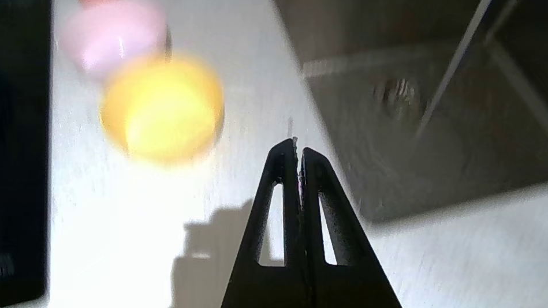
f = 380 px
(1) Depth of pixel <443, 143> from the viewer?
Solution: 68.0 cm from the camera.
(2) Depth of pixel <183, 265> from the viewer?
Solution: 32.5 cm from the camera.
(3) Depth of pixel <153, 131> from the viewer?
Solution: 39.1 cm from the camera.
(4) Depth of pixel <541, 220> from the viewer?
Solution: 37.1 cm from the camera.
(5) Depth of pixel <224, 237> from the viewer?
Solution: 34.0 cm from the camera.
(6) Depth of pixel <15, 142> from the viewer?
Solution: 37.0 cm from the camera.
